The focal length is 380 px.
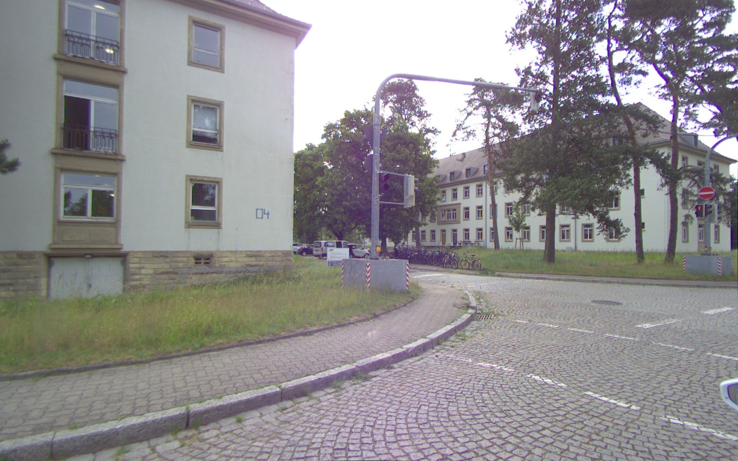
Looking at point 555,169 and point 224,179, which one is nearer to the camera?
point 224,179

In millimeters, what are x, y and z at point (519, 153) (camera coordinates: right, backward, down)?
(8678, -22185, -4472)

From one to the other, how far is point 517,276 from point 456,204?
5002cm

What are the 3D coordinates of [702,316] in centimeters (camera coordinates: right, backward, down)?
(691, -790, 167)

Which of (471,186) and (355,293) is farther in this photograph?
(471,186)

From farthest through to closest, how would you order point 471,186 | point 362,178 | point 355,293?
1. point 471,186
2. point 362,178
3. point 355,293

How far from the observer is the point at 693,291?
1201cm

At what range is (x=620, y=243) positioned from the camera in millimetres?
42962

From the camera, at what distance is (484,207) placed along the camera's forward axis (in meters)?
60.5

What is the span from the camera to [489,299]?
35.3 ft

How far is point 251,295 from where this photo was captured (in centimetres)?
807

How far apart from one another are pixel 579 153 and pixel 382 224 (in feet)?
52.1

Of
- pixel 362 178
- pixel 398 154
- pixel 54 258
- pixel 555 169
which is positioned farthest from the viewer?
pixel 362 178

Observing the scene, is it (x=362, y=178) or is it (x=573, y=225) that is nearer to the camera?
(x=362, y=178)

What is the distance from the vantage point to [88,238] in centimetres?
1498

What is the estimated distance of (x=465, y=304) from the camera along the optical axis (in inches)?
389

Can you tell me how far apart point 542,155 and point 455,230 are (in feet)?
150

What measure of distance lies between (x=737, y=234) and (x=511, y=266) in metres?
89.9

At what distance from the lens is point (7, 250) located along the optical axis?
13.7m

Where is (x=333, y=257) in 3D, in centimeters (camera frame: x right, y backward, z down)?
(-205, -2039, 126)

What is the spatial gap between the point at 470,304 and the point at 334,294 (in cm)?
365

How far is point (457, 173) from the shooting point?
67828mm

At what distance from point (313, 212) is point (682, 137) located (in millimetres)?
46404
